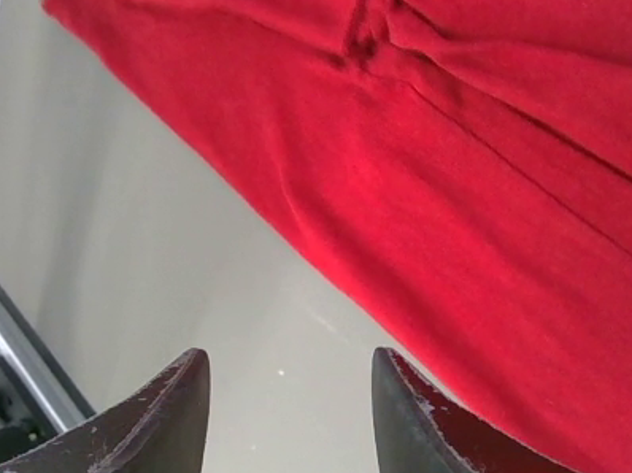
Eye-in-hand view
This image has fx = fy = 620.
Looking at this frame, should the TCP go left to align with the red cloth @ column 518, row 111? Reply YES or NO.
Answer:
NO.
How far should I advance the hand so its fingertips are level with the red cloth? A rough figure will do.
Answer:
Something like 13 centimetres.
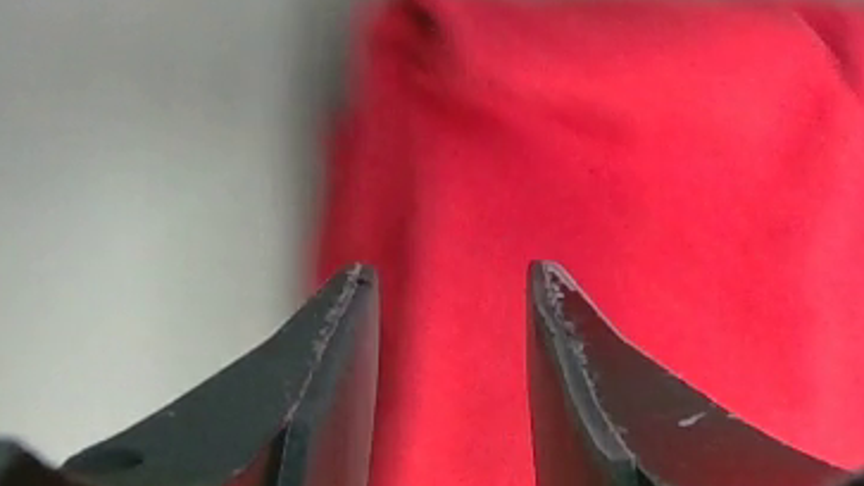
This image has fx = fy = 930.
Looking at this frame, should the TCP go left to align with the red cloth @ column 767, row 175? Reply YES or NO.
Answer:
NO.
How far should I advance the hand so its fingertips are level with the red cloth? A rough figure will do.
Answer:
Something like 8 centimetres.
